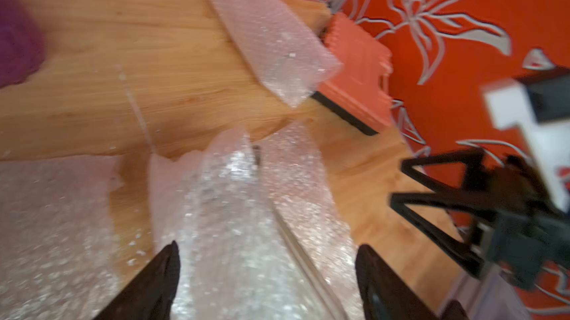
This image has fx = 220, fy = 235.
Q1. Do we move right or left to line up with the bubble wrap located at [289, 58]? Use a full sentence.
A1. Relative to the gripper, the bubble wrap located at [289, 58] is on the right.

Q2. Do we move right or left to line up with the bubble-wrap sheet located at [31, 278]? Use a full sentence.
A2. Relative to the gripper, the bubble-wrap sheet located at [31, 278] is on the left.

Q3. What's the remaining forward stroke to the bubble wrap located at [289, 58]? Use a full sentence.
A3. The remaining forward travel before the fingers are even with the bubble wrap located at [289, 58] is 293 mm.

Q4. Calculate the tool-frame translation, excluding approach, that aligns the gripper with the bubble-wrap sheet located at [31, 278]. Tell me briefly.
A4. You'd move 213 mm left and 113 mm down.

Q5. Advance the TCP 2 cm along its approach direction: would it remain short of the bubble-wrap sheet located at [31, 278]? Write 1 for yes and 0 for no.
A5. 1

